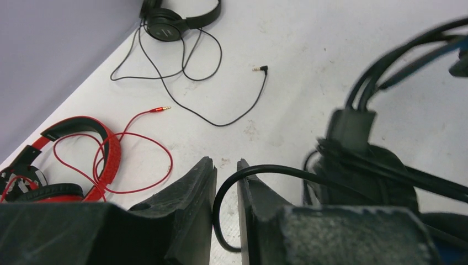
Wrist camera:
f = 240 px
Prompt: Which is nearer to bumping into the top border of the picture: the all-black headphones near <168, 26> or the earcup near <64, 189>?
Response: The all-black headphones

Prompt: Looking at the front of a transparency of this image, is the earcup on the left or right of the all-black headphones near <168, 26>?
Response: Left

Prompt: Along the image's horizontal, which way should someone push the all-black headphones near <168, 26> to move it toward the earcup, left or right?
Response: Left

